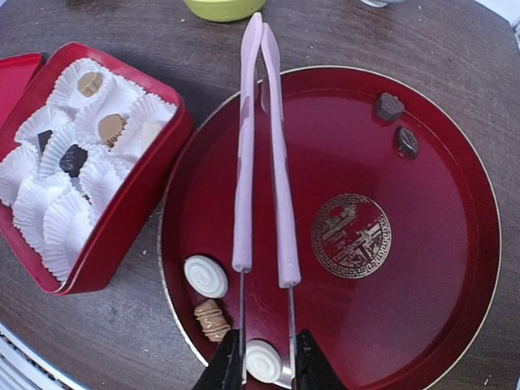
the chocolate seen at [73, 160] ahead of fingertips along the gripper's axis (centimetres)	14.7
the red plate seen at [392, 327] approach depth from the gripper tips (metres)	0.073
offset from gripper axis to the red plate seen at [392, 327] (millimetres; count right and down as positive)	107, 97
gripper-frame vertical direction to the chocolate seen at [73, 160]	up
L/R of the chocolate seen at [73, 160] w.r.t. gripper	left
